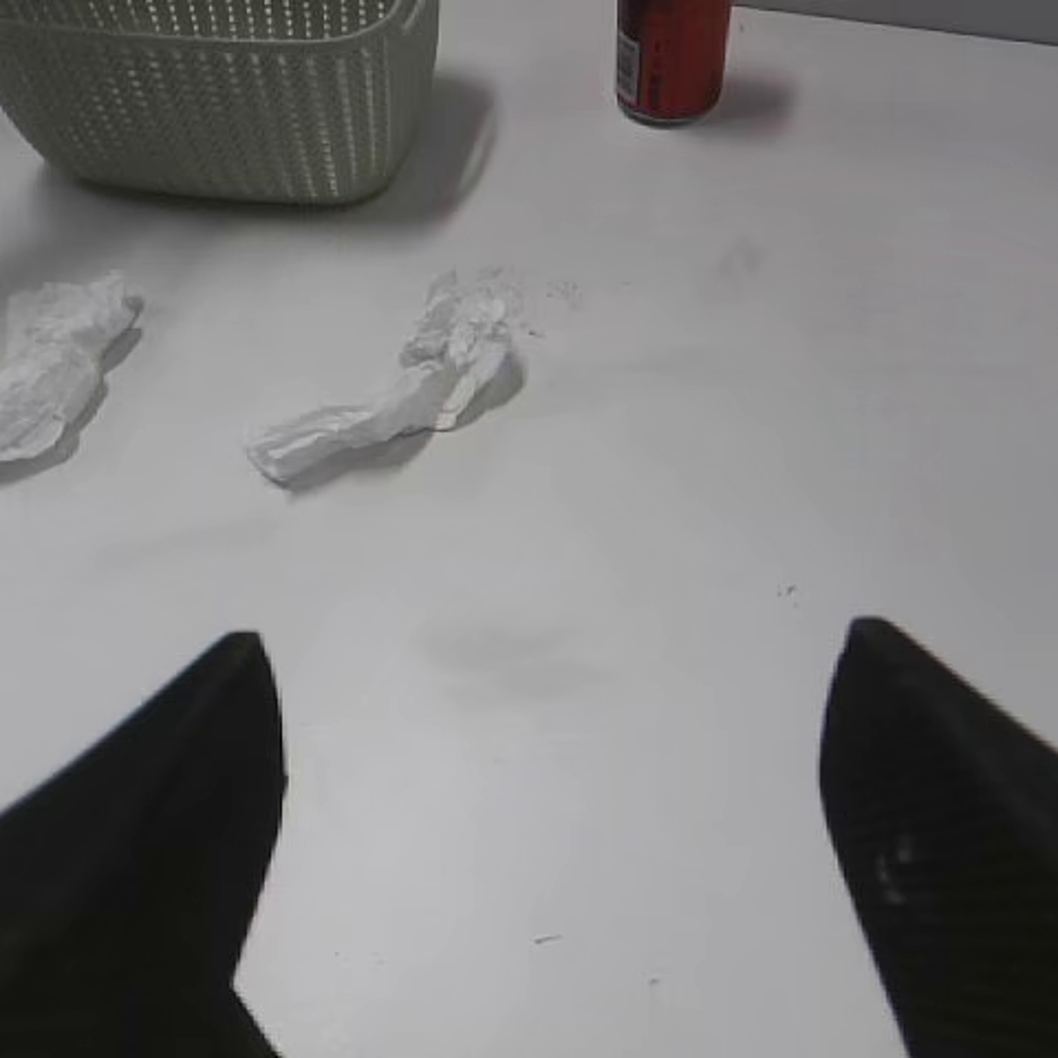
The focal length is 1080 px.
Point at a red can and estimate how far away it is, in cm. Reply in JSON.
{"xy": [673, 54], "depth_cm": 53.2}
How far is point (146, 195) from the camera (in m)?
0.53
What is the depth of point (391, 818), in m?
0.33
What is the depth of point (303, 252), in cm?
50.1
